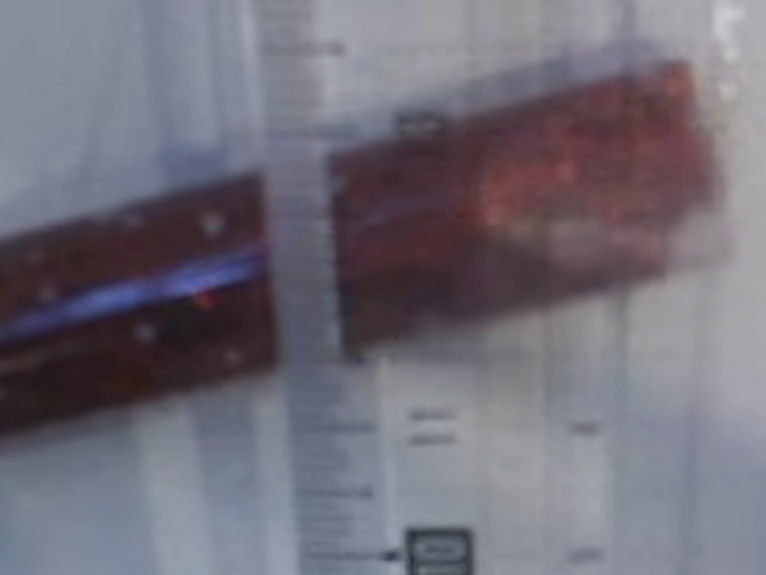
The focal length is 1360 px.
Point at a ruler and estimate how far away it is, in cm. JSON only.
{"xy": [492, 479], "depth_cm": 10.2}
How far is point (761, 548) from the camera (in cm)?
11.0
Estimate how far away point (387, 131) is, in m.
0.092
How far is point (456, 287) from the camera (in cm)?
9.2
